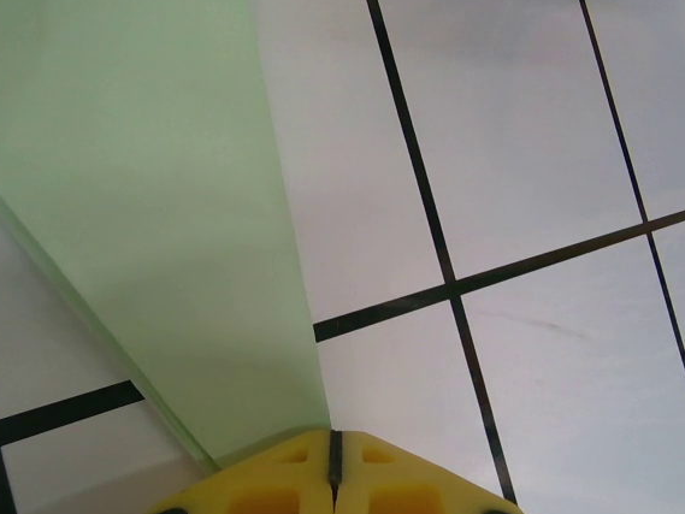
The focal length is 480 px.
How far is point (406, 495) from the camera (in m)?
0.070
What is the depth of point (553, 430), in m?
0.131
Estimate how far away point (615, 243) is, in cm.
15.9
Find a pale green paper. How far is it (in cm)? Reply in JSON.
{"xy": [108, 118], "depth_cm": 8.2}
